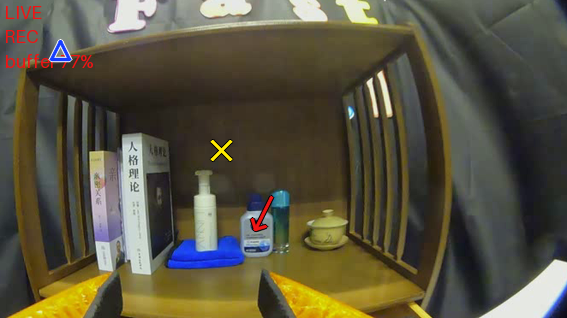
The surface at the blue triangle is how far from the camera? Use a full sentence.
The camera is separated from the surface at the blue triangle by 32.4 inches.
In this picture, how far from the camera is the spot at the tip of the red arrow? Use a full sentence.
The range from the camera to the spot at the tip of the red arrow is 20.2 inches.
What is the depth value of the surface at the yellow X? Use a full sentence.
The estimated depth of the surface at the yellow X from the camera is 25.0 inches.
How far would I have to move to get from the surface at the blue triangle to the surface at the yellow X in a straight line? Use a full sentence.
The actual distance between the surface at the blue triangle and the surface at the yellow X is close to 37.1 inches.
